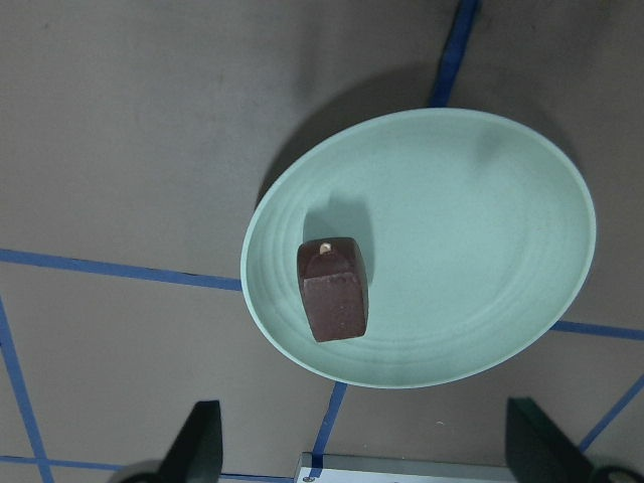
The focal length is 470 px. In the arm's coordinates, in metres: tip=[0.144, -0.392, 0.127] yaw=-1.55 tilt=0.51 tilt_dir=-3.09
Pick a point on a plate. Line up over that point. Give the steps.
Plate: at (468, 213)
Spot straight below the gripper: (344, 242)
Gap right in the picture ≈ 0.072 m
Gap up in the picture ≈ -0.001 m
Picture right, in the arm's axes = (cos(yaw), sin(yaw)) = (cos(-1.55), sin(-1.55)) = (0.021, -1.000)
Picture up, in the arm's axes = (-sin(yaw), cos(yaw)) = (1.000, 0.021)
Move = gap right × picture right + gap up × picture up = 0.072 × (0.021, -1.000) + (-0.001) × (1.000, 0.021) = (0.001, -0.072) m
Goal = tip + move = (0.144, -0.392) + (0.001, -0.072) = (0.145, -0.464) m
Length of the move = √(0.001² + (-0.072)²) = 0.072 m
Lined up to begin with (within 0.02 m)? 0.072 ≥ 0.02, so no
